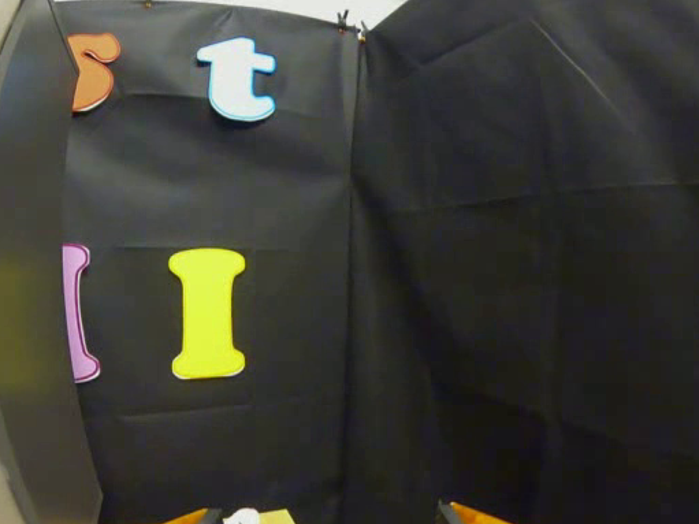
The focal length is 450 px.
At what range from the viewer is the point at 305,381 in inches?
37.19

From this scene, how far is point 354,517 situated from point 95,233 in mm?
965

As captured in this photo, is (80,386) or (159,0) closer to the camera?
(80,386)

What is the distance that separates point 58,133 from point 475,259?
677 mm

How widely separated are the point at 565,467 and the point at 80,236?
0.935 meters

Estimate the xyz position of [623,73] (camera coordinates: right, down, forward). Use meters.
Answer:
(0.369, -0.304, 0.457)

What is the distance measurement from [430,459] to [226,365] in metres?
0.466

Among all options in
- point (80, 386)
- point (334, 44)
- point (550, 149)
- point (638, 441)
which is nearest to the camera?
point (638, 441)

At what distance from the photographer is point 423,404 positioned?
772 millimetres

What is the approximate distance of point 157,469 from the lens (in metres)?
0.758

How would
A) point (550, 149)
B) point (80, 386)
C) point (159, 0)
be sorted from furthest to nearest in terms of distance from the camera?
point (159, 0) > point (80, 386) > point (550, 149)

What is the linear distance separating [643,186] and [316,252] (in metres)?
0.688

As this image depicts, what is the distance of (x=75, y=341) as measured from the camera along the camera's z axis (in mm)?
692

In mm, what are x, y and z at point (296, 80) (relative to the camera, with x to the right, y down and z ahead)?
(-121, -506, 975)

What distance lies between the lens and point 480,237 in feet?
2.257

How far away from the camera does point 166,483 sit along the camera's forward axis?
0.764 meters

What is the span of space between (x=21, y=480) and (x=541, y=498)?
0.676 metres

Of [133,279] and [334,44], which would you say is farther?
[334,44]

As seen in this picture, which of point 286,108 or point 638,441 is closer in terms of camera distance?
point 638,441

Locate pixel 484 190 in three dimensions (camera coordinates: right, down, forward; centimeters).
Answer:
(22.1, -13.6, 68.5)

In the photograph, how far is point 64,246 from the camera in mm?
697

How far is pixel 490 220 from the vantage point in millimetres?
672

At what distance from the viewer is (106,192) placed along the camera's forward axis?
74.9 centimetres
